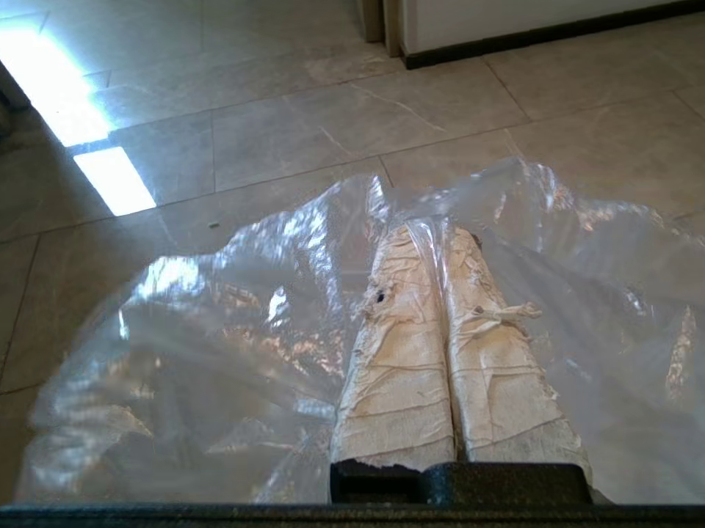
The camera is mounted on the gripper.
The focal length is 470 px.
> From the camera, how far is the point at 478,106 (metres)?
Around 1.28 m
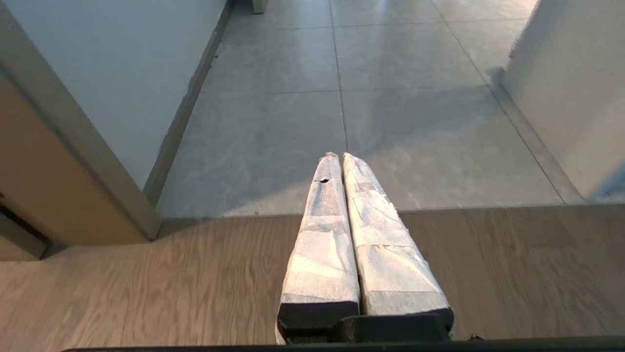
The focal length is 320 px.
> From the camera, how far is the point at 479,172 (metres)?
Around 1.01 m
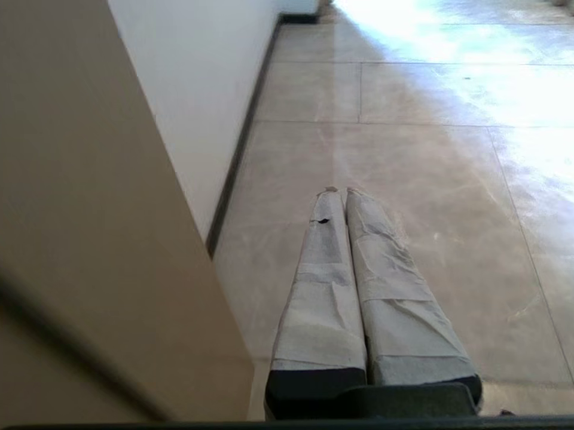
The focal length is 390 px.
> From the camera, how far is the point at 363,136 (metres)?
Around 1.25 m
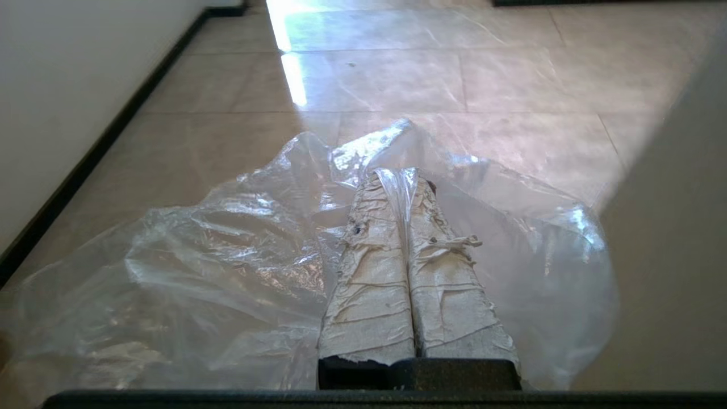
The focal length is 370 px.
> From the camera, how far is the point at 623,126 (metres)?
Around 1.12 m
